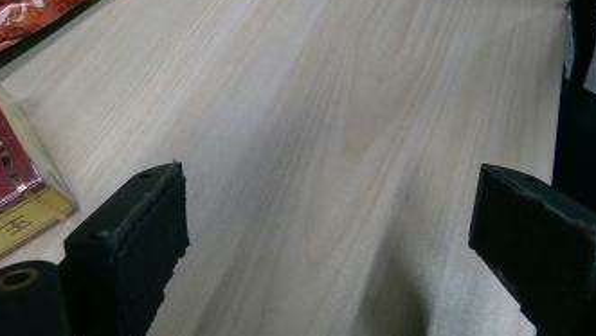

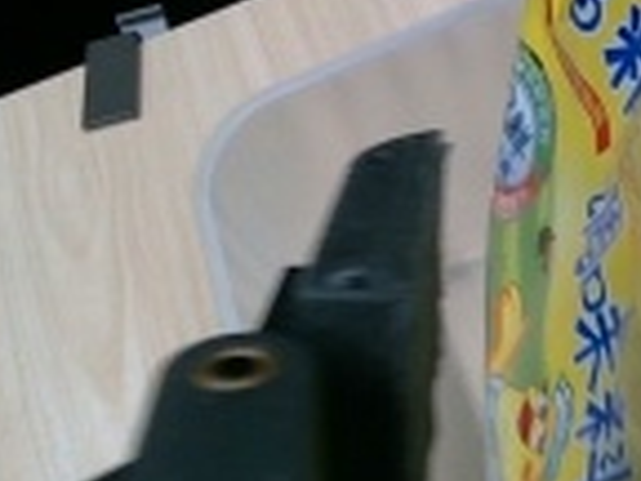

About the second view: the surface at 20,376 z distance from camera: 13 inches
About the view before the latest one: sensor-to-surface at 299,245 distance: 5 inches
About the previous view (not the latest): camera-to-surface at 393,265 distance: 5 inches
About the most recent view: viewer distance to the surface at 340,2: 15 inches
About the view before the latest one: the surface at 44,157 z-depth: 5 inches
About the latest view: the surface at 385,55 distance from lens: 9 inches
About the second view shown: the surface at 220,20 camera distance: 15 inches
